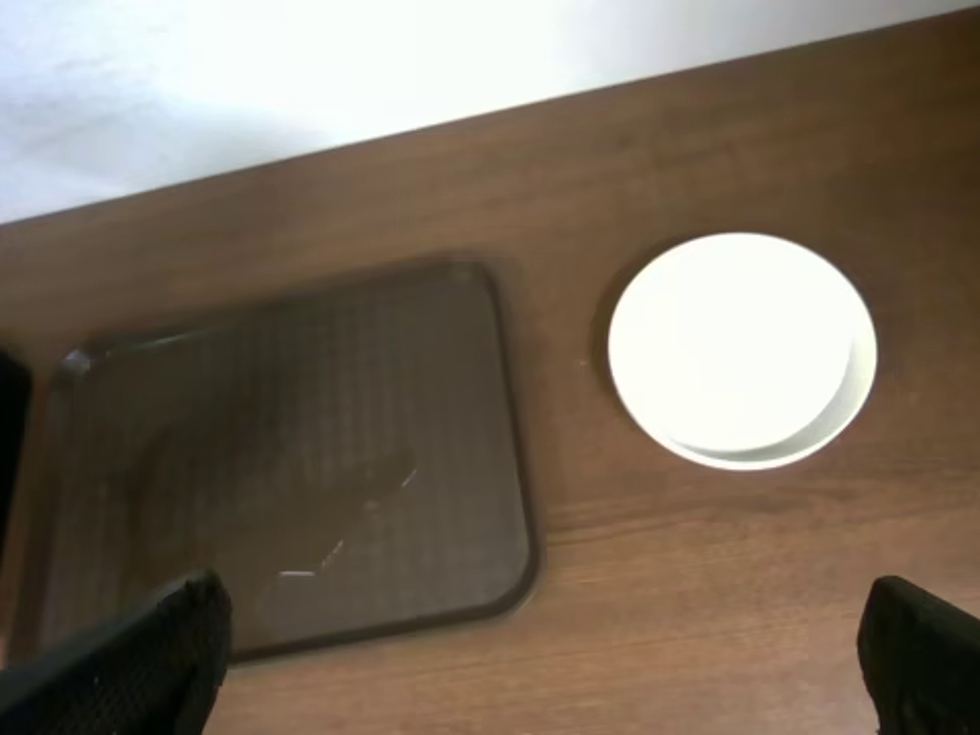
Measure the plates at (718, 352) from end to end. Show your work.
True size ~ 19.0 cm
Edge pixels: (607, 352), (876, 352)
Size in the image = 876 - 607 = 269 px
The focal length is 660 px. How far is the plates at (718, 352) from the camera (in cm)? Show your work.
Depth = focal length * true size / size in the image = 660 * 19.0 / 269 = 46.6 cm
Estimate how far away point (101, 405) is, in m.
0.576
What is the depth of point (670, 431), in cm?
48.4
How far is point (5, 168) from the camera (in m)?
0.620
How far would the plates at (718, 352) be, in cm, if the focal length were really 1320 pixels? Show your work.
Depth = focal length * true size / size in the image = 1320 * 19.0 / 269 = 93.2 cm
